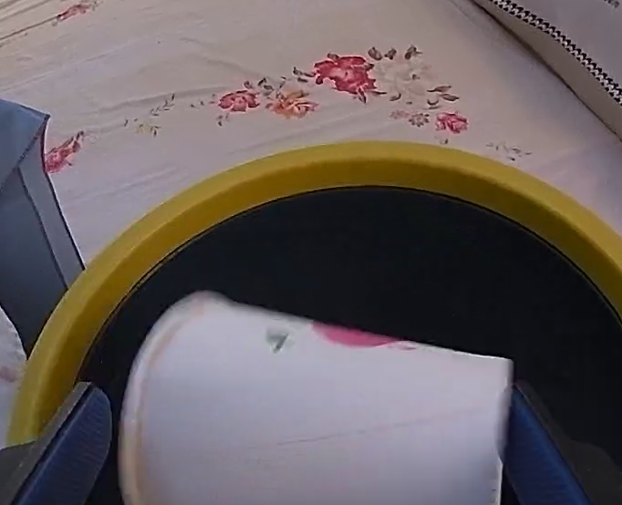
**between the point at <269, 27> and the point at <333, 270> which is further from camera**
point at <269, 27>

**Can you tell me which is farther away, the point at <275, 63> or the point at <185, 396>?**
point at <275, 63>

**Of the point at <496, 415> and the point at <215, 183>, which is a longer way from the camera?**
point at <215, 183>

**For this image, determine the depth of the point at <247, 124>. (in millimeters)**
981

